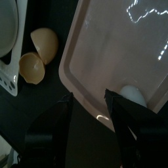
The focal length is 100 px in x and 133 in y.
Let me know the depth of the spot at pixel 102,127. approximately 0.172 m
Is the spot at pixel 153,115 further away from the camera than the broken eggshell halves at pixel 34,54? no
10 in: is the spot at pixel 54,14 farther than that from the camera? no
